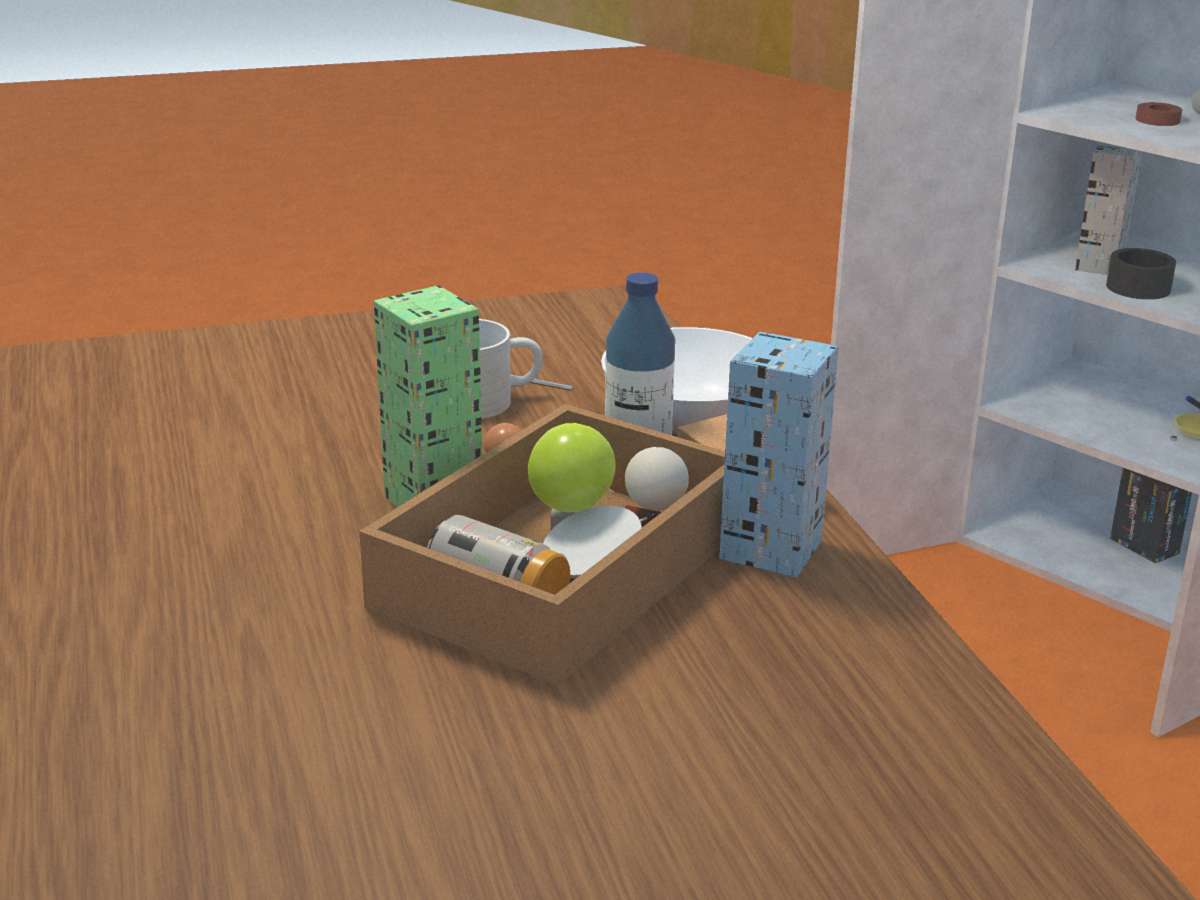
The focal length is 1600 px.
In this image, the depth of the box near x=427, y=388 is roughly 4.7 feet.
The actual distance between the box near x=427, y=388 and the coaster near x=591, y=535 is close to 0.6 feet.
Measured from the camera, the coaster near x=591, y=535 is 4.6 feet away.
In camera coordinates, the bottle near x=641, y=359 has a depth of 4.9 feet.
The camera sees the point at x=818, y=243 at a depth of 13.6 feet.
